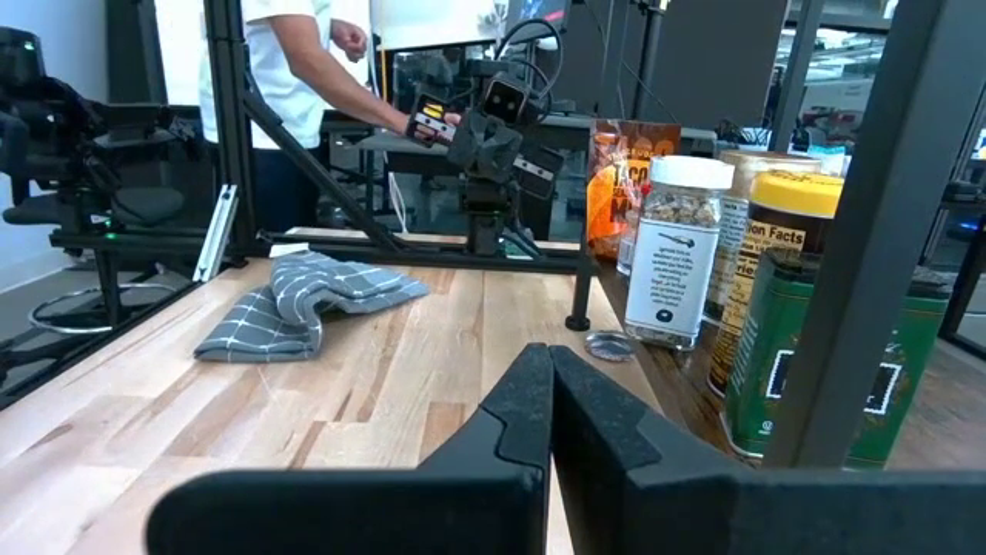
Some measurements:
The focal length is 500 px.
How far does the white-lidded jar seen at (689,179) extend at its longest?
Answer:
The estimate for the length of the white-lidded jar seen at (689,179) is 4.2 inches.
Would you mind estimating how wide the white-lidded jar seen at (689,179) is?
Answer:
To fit around the white-lidded jar seen at (689,179), the fingers should spread 1.6 inches.
